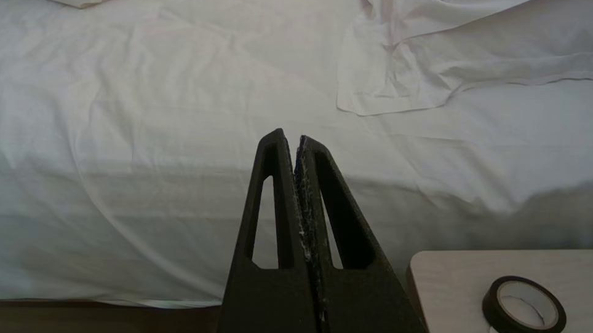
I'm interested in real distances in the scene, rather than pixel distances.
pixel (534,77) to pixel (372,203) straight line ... 24 cm
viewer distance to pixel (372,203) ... 42 cm
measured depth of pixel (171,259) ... 45 cm
